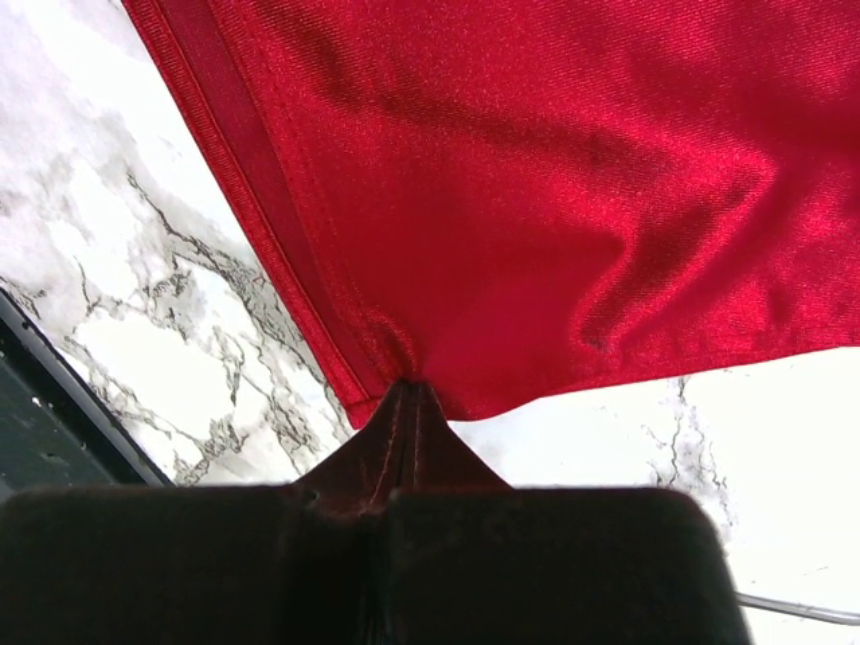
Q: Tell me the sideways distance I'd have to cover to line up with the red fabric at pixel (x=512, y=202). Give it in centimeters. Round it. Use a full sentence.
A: The TCP must translate sideways to align with the red fabric at pixel (x=512, y=202), by 3 centimeters right.
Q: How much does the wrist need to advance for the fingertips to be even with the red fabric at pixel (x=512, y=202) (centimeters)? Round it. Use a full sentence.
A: Counting only the direction the gripper points, the red fabric at pixel (x=512, y=202) is ahead of the jaw tips by 3 centimeters.
